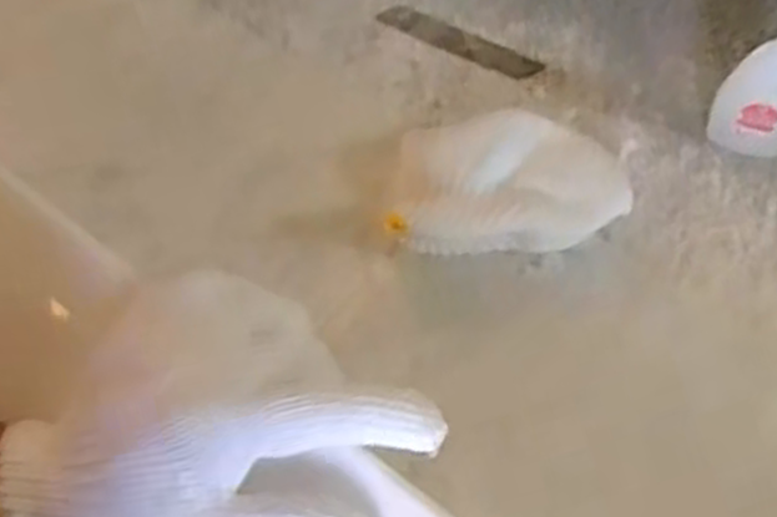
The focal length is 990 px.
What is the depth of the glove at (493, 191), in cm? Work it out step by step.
Edges: (385, 191), (631, 184)
Physical size ~ 12.4 cm
Apparent size = sqrt((631 - 385)**2 + (191 - 184)**2) = 246 px
Distance from the camera = focal length * physical size / apparent size = 990 * 12.4 / 246 = 49.9 cm
